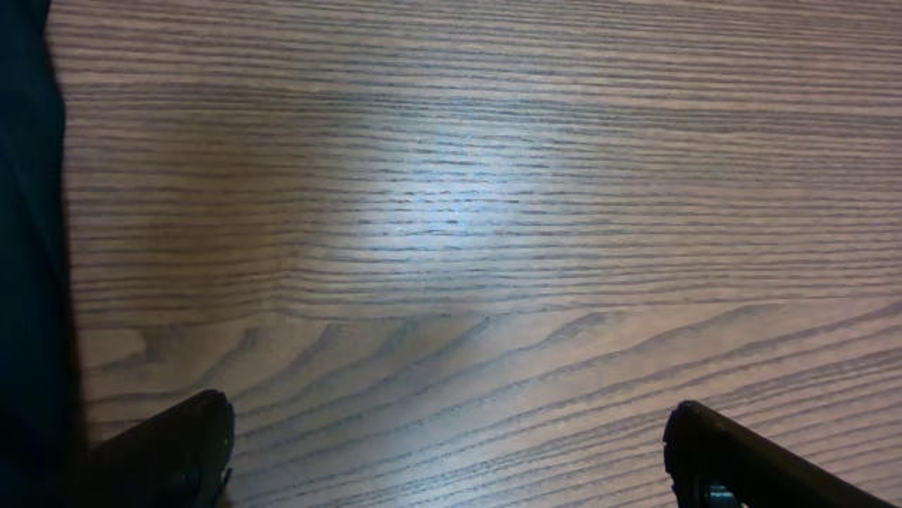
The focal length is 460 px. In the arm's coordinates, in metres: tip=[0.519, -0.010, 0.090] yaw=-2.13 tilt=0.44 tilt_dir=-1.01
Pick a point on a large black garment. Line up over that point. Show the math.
Large black garment: at (35, 366)
Spot straight below the gripper: (403, 322)
Gap right in the picture ≈ -0.124 m
Gap up in the picture ≈ -0.008 m
Picture right, in the arm's axes = (cos(yaw), sin(yaw)) = (cos(-2.13), sin(-2.13)) = (-0.531, -0.848)
Picture up, in the arm's axes = (-sin(yaw), cos(yaw)) = (0.848, -0.531)
Move = gap right × picture right + gap up × picture up = -0.124 × (-0.531, -0.848) + (-0.008) × (0.848, -0.531) = (0.059, 0.109) m
Target = tip + move = (0.519, -0.010) + (0.059, 0.109) = (0.578, 0.099) m
Length of the move = √(0.059² + 0.109²) = 0.124 m
Lined up already (within 0.02 m)? 0.124 ≥ 0.02, so no
